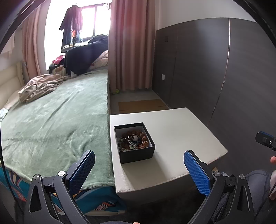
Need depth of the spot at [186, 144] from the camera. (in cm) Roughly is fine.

Maybe 37 centimetres.

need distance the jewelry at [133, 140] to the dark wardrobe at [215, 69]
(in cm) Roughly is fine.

They're about 83 centimetres apart.

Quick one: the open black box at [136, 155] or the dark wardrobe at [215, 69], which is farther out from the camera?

The dark wardrobe is farther.

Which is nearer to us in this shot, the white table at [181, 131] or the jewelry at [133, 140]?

The jewelry sits closer.

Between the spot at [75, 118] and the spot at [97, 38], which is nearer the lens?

It looks like the spot at [75, 118] is nearer.

